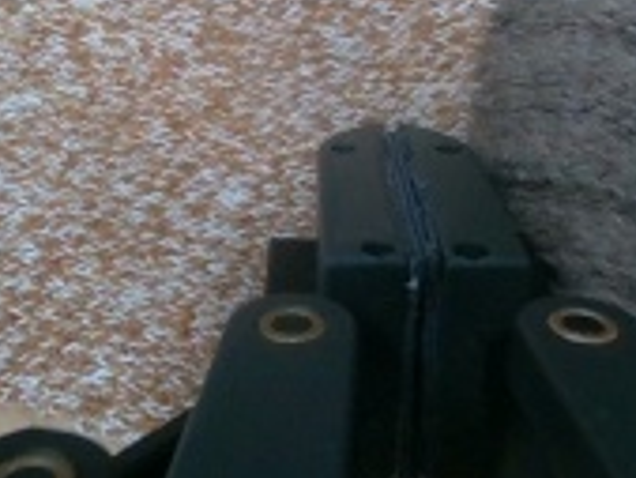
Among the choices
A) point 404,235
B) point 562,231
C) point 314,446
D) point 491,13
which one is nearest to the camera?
point 314,446

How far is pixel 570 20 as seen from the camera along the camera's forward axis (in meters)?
0.13

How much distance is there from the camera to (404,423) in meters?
0.08

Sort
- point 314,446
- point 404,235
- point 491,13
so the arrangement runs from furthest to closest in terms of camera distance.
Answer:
1. point 491,13
2. point 404,235
3. point 314,446

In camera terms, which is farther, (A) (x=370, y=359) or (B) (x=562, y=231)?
(B) (x=562, y=231)

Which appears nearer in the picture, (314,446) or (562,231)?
(314,446)

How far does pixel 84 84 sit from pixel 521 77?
0.07 meters

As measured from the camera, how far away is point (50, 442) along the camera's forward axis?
6.4cm

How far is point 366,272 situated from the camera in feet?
0.26

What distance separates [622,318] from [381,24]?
0.262ft

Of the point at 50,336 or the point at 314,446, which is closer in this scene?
the point at 314,446

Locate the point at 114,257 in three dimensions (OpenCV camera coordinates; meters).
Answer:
(-0.028, 0.002, 0.114)

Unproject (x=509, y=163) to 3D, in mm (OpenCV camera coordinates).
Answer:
(26, -10, 111)

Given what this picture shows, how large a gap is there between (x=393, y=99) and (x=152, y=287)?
0.157 feet

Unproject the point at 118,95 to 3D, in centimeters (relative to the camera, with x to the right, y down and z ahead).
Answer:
(-3.2, -2.3, 12.9)

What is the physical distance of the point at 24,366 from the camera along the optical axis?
0.339ft

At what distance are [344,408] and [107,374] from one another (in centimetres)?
4.8

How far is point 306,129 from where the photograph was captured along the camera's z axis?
0.406ft

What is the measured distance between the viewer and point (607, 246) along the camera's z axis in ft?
0.34

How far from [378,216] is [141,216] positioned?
4.4cm

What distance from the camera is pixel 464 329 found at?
0.08 metres

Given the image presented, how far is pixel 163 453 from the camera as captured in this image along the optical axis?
7.0cm
